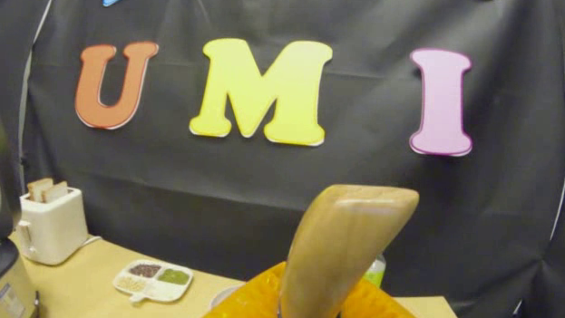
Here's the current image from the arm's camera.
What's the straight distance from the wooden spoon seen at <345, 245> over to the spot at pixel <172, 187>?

73 cm

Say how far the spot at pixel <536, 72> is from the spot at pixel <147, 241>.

126 cm

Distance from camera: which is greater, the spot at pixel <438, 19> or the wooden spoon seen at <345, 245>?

The spot at pixel <438, 19>

